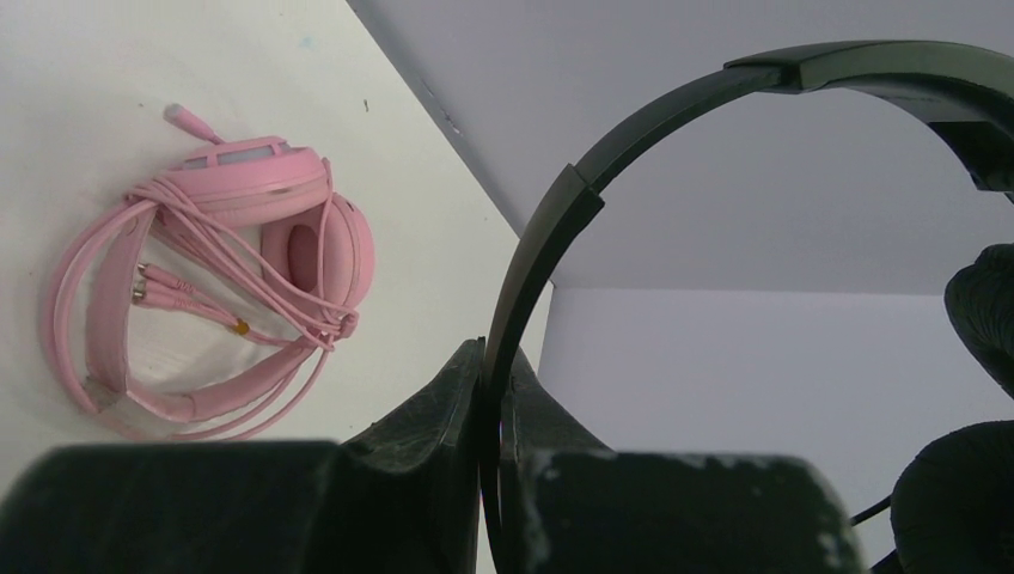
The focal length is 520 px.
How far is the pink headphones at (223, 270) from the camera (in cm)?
31.1
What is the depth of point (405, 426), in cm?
8.4
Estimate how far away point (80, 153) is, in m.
0.31
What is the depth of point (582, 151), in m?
0.67
